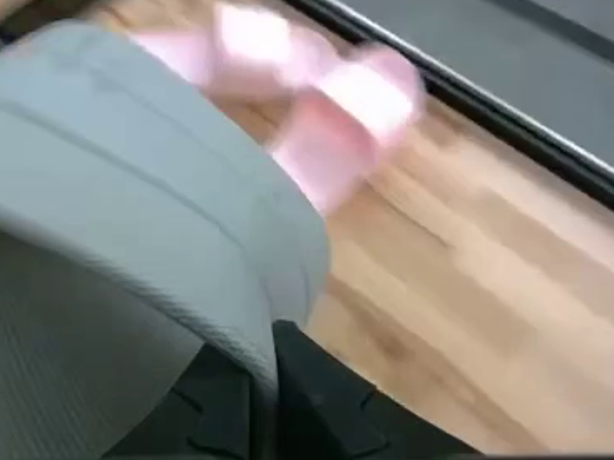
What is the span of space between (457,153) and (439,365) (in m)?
0.219

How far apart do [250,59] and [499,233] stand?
296 mm

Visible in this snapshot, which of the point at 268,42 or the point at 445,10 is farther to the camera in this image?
the point at 445,10

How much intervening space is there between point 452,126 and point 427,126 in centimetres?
2.5

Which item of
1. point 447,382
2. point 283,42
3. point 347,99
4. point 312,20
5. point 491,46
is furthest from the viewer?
point 491,46

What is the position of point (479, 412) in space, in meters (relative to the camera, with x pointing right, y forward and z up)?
(0.138, 0.468, -0.149)

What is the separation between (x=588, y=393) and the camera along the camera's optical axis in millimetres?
479

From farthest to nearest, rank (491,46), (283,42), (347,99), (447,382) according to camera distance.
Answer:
(491,46) → (283,42) → (347,99) → (447,382)

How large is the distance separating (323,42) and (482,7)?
1487 mm

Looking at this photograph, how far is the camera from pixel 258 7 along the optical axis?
2.208ft

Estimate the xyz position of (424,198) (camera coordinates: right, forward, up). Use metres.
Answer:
(0.110, 0.557, 0.030)

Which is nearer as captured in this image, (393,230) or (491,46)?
(393,230)

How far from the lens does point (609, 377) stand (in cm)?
48.6

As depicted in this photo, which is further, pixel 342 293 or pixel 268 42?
pixel 268 42

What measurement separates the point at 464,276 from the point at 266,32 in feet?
1.034

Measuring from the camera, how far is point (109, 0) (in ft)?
2.229

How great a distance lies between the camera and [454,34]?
1865 mm

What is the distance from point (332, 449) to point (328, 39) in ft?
2.080

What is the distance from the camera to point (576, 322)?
0.506 metres

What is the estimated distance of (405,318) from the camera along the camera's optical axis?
0.501 metres

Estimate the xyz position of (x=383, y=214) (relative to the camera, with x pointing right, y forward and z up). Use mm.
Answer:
(71, 548, 14)

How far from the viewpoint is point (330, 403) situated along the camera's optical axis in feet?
0.239

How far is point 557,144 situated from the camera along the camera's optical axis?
569mm
